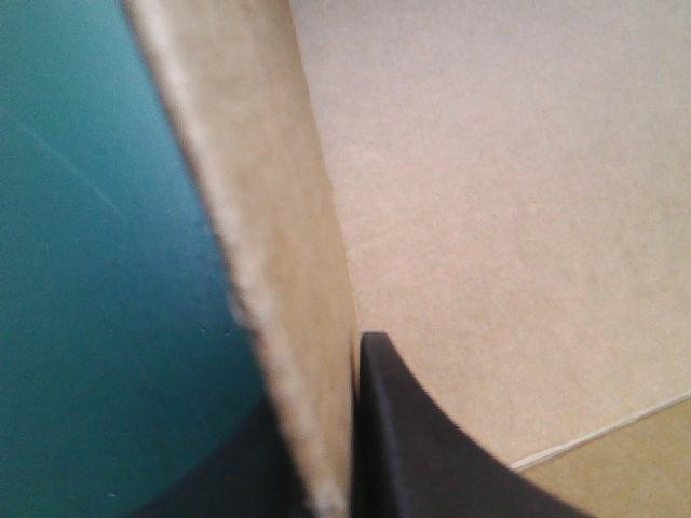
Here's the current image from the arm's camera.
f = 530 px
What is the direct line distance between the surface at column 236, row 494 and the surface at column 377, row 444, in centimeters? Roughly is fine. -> 3 centimeters
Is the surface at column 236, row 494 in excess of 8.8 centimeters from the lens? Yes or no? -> No
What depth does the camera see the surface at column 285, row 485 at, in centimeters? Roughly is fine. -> 6 centimeters
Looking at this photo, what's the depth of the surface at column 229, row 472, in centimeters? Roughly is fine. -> 7 centimeters
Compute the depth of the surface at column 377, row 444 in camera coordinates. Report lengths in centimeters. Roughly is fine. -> 8 centimeters
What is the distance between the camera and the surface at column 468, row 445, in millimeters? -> 74 millimeters
